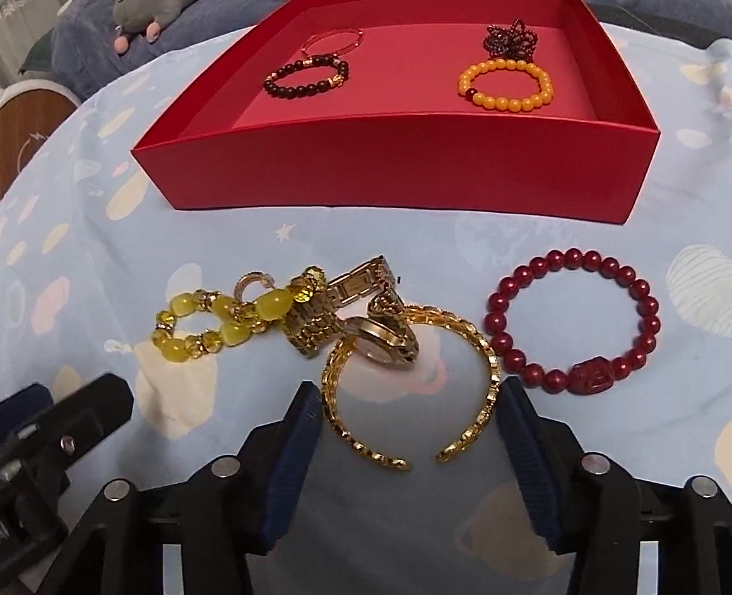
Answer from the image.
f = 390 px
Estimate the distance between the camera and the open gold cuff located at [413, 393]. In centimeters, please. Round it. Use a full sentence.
From where the picture was taken, the open gold cuff located at [413, 393] is about 13 cm away.

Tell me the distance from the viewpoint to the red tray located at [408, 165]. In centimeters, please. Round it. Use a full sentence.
The red tray located at [408, 165] has a depth from the camera of 14 cm.

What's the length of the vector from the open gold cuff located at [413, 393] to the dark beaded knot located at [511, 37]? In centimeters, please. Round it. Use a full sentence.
The estimated distance from the dark beaded knot located at [511, 37] to the open gold cuff located at [413, 393] is 25 cm.

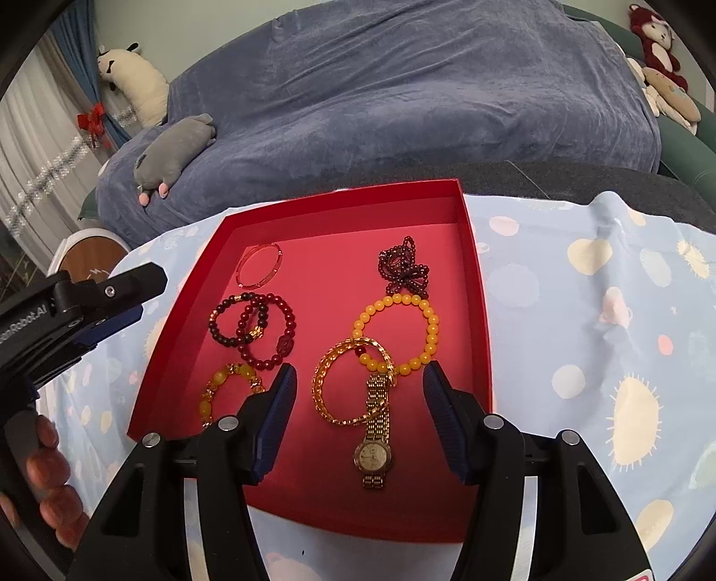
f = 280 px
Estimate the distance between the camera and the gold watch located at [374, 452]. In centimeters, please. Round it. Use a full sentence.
From where the picture was taken, the gold watch located at [374, 452] is about 14 cm away.

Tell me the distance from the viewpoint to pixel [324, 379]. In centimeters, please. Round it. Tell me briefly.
Pixel [324, 379] has a depth from the camera of 18 cm.

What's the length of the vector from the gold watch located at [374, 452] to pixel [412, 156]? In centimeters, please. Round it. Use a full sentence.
The estimated distance from pixel [412, 156] to the gold watch located at [374, 452] is 70 cm.

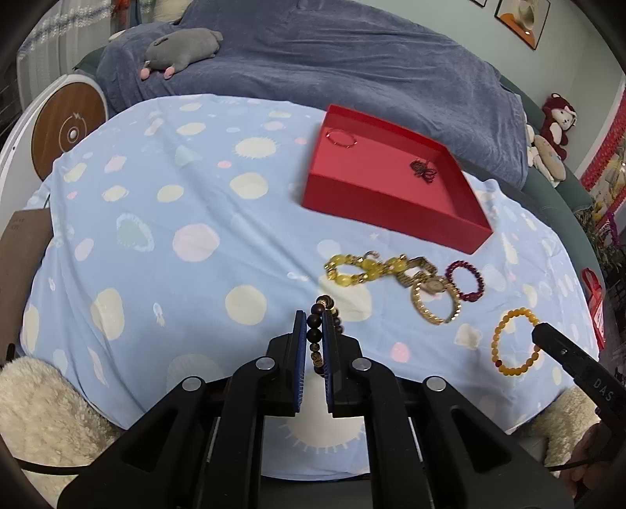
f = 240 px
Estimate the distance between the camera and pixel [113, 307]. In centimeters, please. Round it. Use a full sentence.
From where the picture was taken, pixel [113, 307] is about 15 cm away.

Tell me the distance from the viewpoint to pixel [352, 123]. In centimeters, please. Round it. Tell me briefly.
Pixel [352, 123] has a depth from the camera of 39 cm.

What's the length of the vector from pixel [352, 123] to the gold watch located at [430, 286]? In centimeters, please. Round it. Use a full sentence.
The estimated distance from the gold watch located at [430, 286] to pixel [352, 123] is 32 cm.

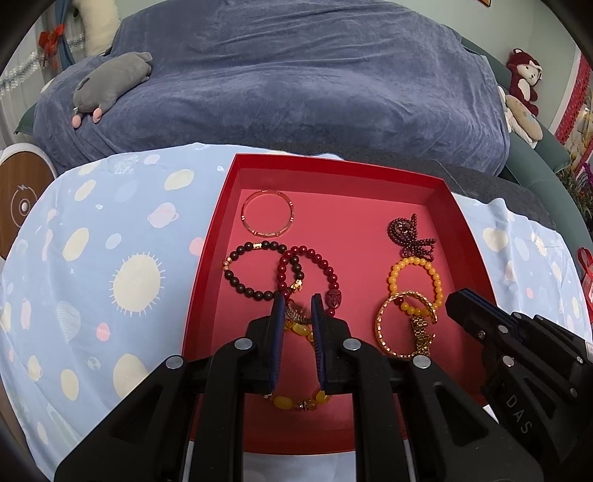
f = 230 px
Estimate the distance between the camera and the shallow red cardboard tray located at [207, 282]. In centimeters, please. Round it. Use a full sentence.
From where the picture was taken, the shallow red cardboard tray located at [207, 282] is about 15 cm away.

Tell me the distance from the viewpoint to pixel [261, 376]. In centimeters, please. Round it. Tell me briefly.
Pixel [261, 376] has a depth from the camera of 6 cm.

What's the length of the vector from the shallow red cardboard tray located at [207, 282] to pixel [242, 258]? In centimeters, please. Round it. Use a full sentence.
The estimated distance from pixel [242, 258] to the shallow red cardboard tray located at [207, 282] is 5 cm.

